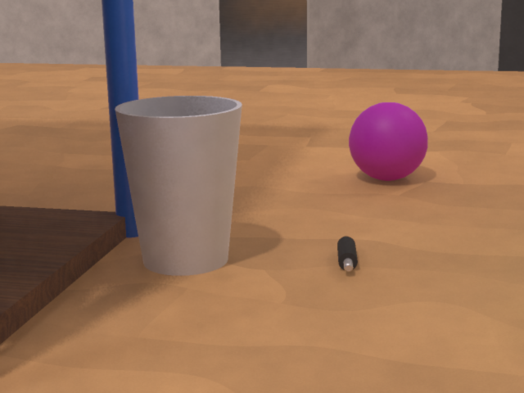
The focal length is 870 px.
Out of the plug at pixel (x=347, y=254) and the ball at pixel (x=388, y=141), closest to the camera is the plug.
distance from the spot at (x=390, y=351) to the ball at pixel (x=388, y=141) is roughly 12.0 inches
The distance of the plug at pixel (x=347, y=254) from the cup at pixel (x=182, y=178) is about 4.4 inches.
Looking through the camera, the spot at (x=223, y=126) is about 20.1 inches away.
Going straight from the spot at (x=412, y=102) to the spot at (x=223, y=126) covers 25.3 inches.
